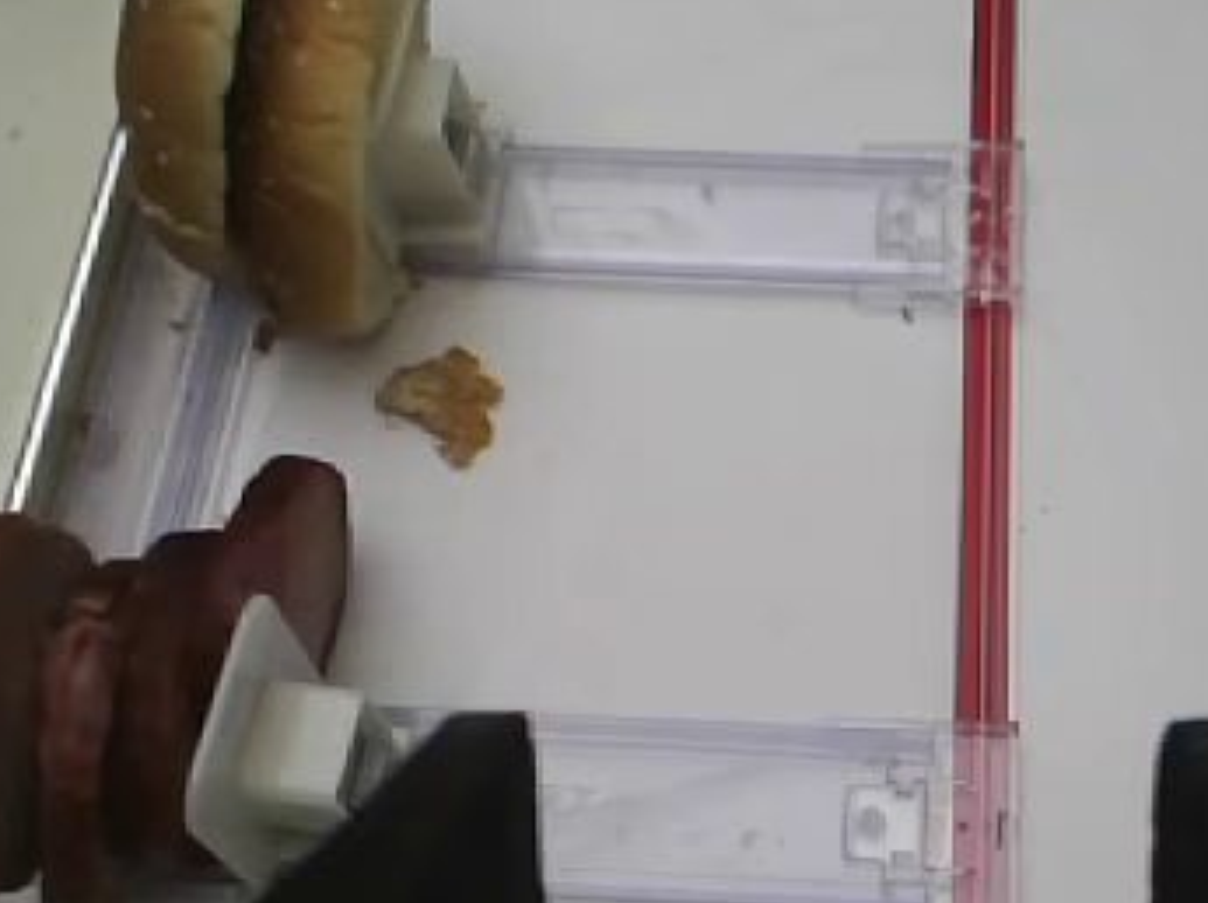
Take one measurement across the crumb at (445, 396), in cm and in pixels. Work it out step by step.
True size ≈ 2.3 cm
Opposite edges: (409, 368), (492, 432)
Apparent size = √((492 - 409)² + (432 - 368)²) = 105 px
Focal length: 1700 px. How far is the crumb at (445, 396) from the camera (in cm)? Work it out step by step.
Distance from the camera = focal length · true size / apparent size = 1700 · 2.3 / 105 = 37.2 cm
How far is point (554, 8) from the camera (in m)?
0.405
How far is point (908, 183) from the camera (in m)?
0.381
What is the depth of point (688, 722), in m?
0.326
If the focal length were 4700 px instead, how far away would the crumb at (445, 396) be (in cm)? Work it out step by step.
Distance from the camera = focal length · true size / apparent size = 4700 · 2.3 / 105 = 103.0 cm
